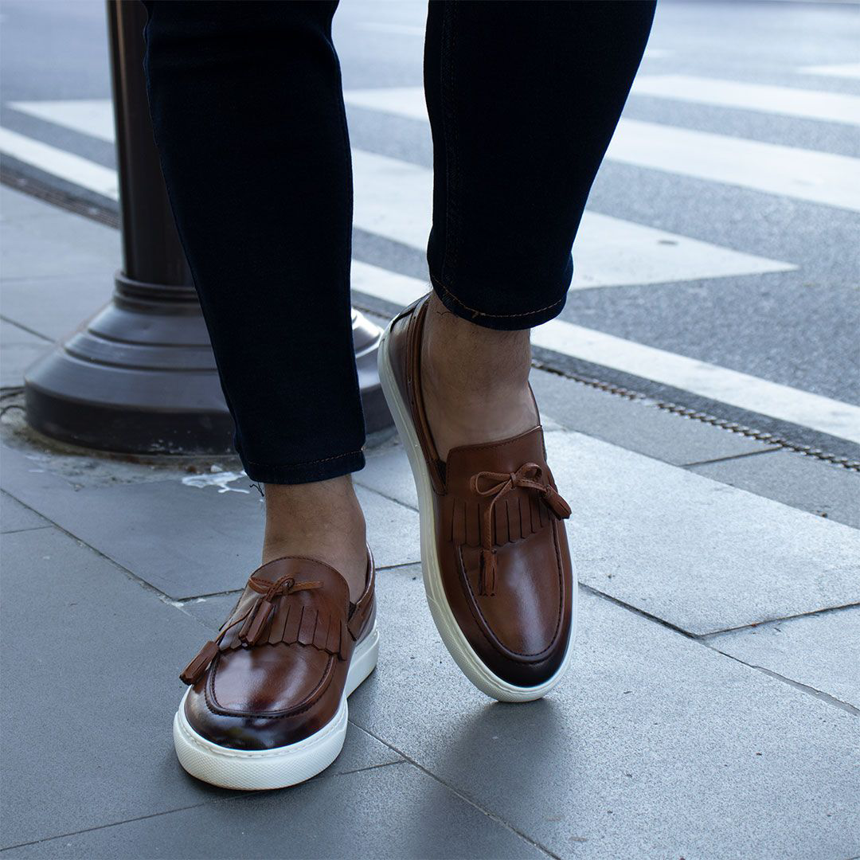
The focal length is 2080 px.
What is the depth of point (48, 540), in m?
1.751
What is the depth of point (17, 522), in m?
1.791
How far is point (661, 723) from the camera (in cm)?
145.6
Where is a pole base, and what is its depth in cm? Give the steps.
Position in the image: (156, 379)
Edge pixels: (24, 382), (375, 372)
Apparent size = √((375 − 24)² + (382 − 372)²) = 351 px
True size ≈ 34.5 cm
Distance from the camera = focal length × true size / apparent size = 2080 × 34.5 / 351 = 204.4 cm
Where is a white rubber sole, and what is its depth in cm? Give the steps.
Position in the image: (435, 571)
Edge pixels: (381, 339), (510, 700)
Apparent size = √((510 − 381)² + (700 − 339)²) = 383 px
True size ≈ 27.9 cm
Distance from the camera = focal length × true size / apparent size = 2080 × 27.9 / 383 = 151.5 cm
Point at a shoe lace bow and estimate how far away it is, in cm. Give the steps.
Position in the image: (495, 495)
Edge pixels: (478, 592), (533, 463)
Apparent size = √((533 − 478)² + (592 − 463)²) = 140 px
True size ≈ 10.1 cm
Distance from the camera = focal length × true size / apparent size = 2080 × 10.1 / 140 = 150.1 cm
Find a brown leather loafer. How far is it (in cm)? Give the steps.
Position in the image: (486, 537)
Edge pixels: (404, 314), (541, 696)
Apparent size = √((541 − 404)² + (696 − 314)²) = 406 px
True size ≈ 29.3 cm
Distance from the camera = focal length × true size / apparent size = 2080 × 29.3 / 406 = 150.1 cm
